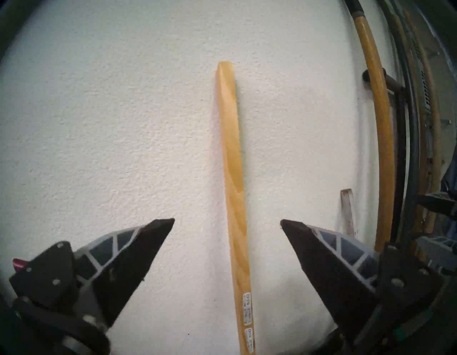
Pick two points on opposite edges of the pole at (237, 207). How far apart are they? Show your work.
Real size: about 2.5 cm
Opposite edges: (226, 209), (246, 207)
Apparent size = sqrt((246 - 226)^2 + (209 - 207)^2) = 20 px
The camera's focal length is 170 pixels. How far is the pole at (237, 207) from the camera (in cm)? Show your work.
Distance from the camera = focal length * real size / apparent size = 170 * 2.5 / 20 = 21.2 cm
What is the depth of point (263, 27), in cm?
24.7
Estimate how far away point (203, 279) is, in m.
0.27
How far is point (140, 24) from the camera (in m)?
0.18
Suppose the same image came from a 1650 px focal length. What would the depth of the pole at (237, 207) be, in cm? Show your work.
Distance from the camera = focal length * real size / apparent size = 1650 * 2.5 / 20 = 206.2 cm
